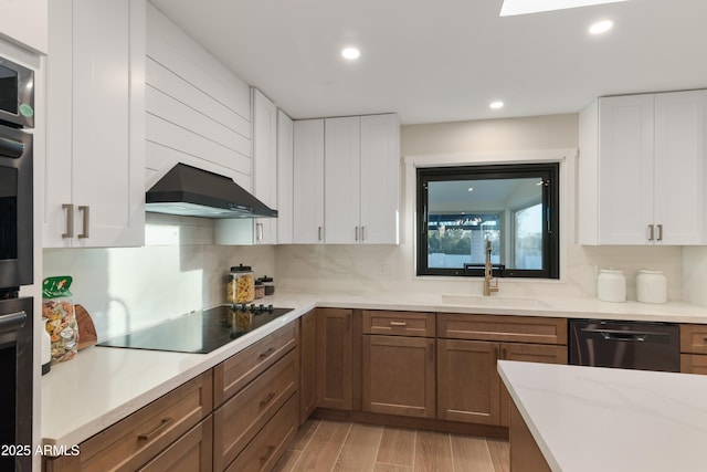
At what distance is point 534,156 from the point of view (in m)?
2.98

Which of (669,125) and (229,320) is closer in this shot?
(229,320)

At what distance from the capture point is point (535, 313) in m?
2.43

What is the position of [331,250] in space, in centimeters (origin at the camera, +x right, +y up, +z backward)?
(-20, -13, -335)

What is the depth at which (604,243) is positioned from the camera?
260 cm

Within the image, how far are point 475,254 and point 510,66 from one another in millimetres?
1581

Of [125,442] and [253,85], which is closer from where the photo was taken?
[125,442]

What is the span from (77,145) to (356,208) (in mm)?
2035

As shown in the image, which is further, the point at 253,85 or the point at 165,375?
the point at 253,85

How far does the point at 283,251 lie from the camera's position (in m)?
3.43

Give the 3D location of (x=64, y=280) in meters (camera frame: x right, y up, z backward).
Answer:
(-1.13, -0.17, -1.42)

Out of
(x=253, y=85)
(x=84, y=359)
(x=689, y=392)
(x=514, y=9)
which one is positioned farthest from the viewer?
(x=253, y=85)

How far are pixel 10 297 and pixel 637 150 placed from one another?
3.31 meters

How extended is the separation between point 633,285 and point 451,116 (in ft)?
6.34

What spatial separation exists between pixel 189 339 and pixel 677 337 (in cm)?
282

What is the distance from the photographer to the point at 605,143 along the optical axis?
2.58 metres

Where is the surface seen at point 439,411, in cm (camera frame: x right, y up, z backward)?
(60, -123, -256)

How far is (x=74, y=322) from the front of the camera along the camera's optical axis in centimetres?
140

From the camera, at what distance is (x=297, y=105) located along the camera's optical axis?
9.19 feet

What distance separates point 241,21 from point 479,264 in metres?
2.53

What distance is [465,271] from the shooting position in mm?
3193

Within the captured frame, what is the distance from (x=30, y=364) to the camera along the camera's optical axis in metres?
0.77

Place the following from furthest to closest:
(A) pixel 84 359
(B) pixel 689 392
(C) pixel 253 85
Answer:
(C) pixel 253 85 > (A) pixel 84 359 > (B) pixel 689 392
